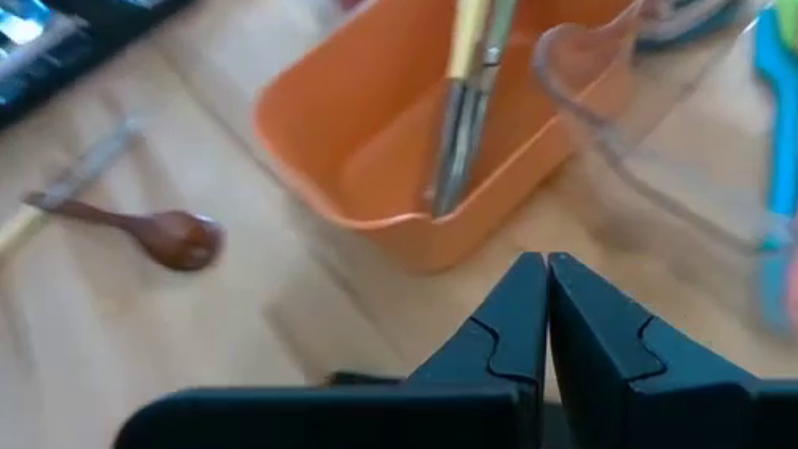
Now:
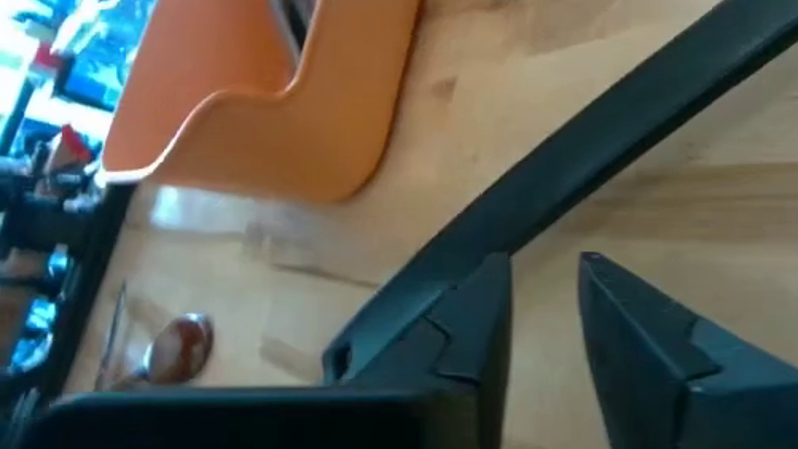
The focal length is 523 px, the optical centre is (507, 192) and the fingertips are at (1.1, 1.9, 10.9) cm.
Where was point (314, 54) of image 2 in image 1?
[473, 202]
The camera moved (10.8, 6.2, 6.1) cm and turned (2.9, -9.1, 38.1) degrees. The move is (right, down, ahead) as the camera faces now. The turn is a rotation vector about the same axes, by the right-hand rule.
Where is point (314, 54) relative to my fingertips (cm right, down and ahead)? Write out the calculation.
In image 1: (473, 202)
Lens distortion: small
Without the rotation = (473, 202) rotated by (-2.9, 9.1, -38.1) degrees = (572, 219)
Parallax in x = 572 − 314 = 258 px
Pixels from centre = 572 − 507 = 65 px
Depth = (focal length × move right − pixels from centre × move ahead) ÷ parallax = (523 × 10.8 − 65 × 6.1) ÷ 258 = (5648.4 − 396.5) ÷ 258 = 5251.9 ÷ 258 = 20.4 cm
Right of the camera = (x − centre x) × depth ÷ focal length = (314 − 507) × 20.4 ÷ 523 = -7.5 cm
Down from the camera = (y − centre y) × depth ÷ focal length = (54 − 192) × 20.4 ÷ 523 = -5.4 cm
Offset = (right, down, depth) − fingertips = (-7.5, -5.4, 20.4) − (1.1, 1.9, 10.9) = (-8.6, -7.3, 9.5) cm
Would closing now pinch that exact spot? no
